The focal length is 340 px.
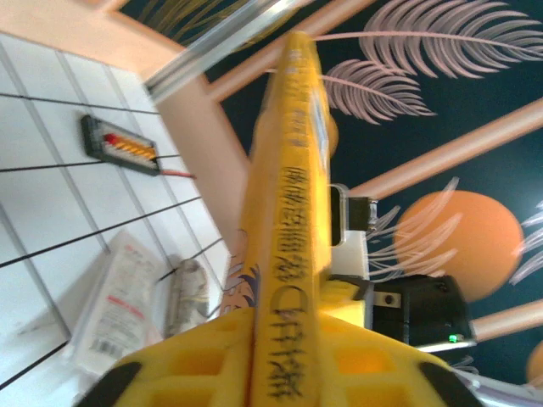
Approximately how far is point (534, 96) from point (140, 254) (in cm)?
72.1

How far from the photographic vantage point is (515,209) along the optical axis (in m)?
0.630

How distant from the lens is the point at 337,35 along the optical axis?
670 mm

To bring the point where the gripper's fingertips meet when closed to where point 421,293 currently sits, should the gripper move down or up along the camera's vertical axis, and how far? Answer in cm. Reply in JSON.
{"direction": "down", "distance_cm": 3.6}

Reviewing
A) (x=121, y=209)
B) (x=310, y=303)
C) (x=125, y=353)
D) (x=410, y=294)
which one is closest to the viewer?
(x=310, y=303)

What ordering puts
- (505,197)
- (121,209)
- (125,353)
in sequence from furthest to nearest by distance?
(505,197) → (121,209) → (125,353)

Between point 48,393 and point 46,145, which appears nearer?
point 48,393

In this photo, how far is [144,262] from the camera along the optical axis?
1.577 feet

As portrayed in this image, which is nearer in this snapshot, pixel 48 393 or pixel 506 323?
pixel 48 393

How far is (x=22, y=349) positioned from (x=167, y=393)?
0.346 m

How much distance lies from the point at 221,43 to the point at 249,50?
61 millimetres

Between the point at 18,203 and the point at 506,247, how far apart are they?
79.3cm

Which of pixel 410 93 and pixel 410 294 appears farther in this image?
pixel 410 93

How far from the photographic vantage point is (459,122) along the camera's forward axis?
0.635 metres

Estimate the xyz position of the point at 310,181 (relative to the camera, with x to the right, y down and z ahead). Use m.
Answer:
(0.012, -0.007, 0.098)

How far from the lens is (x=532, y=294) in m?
0.646

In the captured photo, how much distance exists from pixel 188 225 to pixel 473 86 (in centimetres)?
59.4

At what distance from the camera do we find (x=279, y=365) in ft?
0.204

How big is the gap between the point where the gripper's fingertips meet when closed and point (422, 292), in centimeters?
21.2

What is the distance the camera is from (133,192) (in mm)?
544

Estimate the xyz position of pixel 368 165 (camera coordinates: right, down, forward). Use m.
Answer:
(0.204, -0.082, 0.694)

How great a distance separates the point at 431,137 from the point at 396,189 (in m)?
0.119

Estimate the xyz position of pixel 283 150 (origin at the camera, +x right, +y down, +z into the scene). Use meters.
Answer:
(0.004, -0.017, 0.106)

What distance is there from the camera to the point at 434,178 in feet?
2.175

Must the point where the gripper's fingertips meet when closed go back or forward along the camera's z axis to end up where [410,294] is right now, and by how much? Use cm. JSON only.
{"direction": "forward", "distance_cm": 17.2}

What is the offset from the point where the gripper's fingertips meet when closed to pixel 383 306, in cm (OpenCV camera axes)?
(7.3, 3.2, 12.5)

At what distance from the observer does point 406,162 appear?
672 millimetres
